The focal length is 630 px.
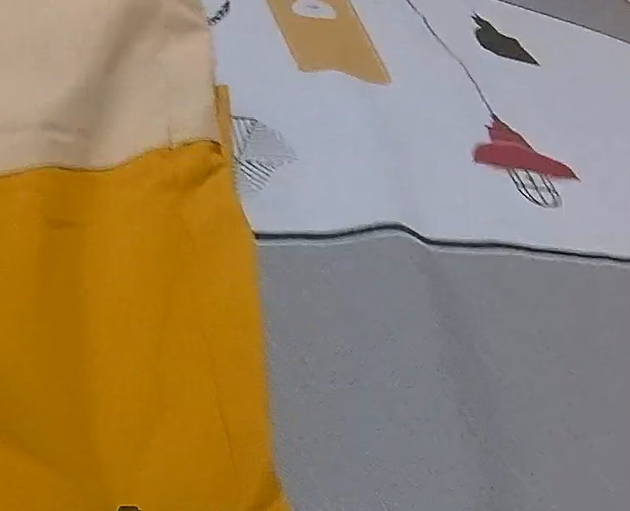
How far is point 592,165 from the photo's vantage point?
393 millimetres

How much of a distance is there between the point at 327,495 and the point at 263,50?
0.868 ft

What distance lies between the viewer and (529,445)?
22.9 centimetres

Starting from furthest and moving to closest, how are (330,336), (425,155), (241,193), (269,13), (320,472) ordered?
(269,13) → (425,155) → (241,193) → (330,336) → (320,472)

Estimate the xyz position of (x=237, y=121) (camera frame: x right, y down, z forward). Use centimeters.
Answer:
(-3.6, -6.8, 30.8)

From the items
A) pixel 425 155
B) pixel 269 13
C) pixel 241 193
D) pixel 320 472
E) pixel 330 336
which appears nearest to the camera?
pixel 320 472

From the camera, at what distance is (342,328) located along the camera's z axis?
238mm

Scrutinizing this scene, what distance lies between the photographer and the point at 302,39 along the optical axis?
0.39 meters

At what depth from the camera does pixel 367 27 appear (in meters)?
0.42

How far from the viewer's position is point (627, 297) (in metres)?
0.31

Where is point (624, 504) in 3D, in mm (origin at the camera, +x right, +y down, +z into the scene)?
(135, 94, 225)

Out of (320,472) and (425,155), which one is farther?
(425,155)

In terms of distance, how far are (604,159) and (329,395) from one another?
11.90 inches

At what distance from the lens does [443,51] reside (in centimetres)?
43.2

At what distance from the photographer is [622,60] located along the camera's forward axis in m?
0.57

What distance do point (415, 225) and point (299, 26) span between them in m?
0.18

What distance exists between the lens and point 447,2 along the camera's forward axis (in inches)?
19.91

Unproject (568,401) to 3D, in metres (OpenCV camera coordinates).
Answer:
(0.112, 0.057, 0.251)

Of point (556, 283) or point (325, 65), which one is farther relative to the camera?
point (325, 65)

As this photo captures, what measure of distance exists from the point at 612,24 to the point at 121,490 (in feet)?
2.39

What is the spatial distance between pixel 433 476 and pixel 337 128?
18.8cm

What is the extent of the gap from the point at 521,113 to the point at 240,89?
0.20 m
